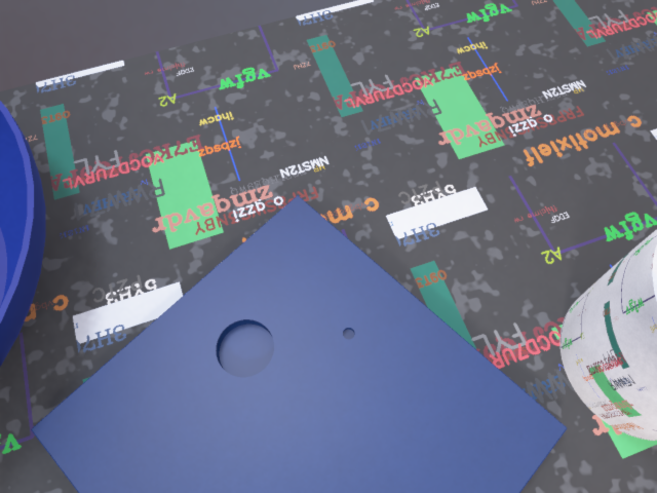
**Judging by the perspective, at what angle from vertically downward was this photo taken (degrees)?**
Approximately 24 degrees

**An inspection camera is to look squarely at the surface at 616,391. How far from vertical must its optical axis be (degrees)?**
Approximately 87 degrees

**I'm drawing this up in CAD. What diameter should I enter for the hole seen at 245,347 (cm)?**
Approximately 3 cm

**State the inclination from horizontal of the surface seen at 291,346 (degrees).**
Approximately 0 degrees

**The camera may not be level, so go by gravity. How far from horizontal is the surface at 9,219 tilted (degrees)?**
Approximately 38 degrees

